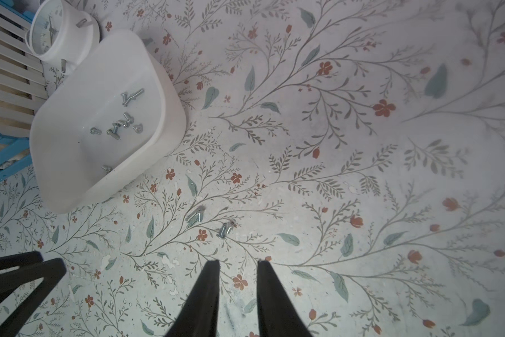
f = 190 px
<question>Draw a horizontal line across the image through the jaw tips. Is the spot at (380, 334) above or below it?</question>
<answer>below</answer>
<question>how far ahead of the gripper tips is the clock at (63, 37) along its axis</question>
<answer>12 inches</answer>
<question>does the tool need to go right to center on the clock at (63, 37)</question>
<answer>no</answer>
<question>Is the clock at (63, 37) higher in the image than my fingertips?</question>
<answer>yes</answer>
